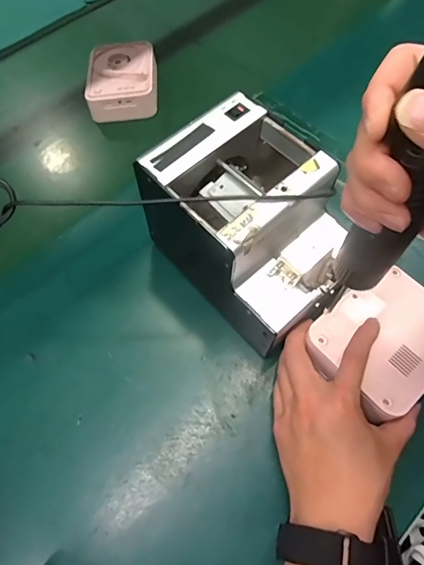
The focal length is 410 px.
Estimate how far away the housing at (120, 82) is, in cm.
61.9
